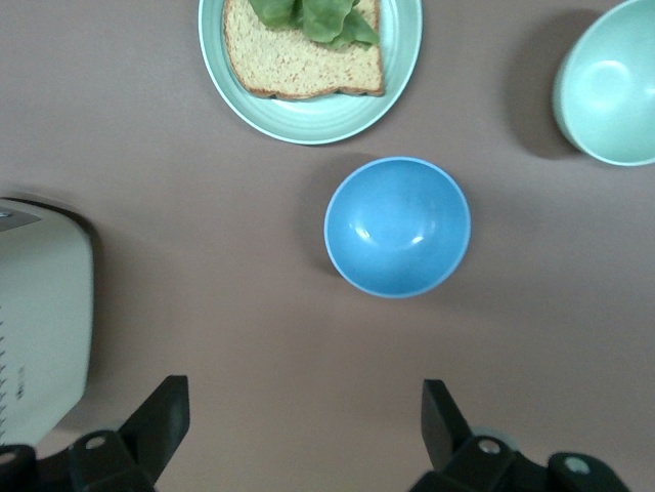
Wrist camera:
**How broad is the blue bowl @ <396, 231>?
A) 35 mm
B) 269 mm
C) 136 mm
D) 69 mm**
C

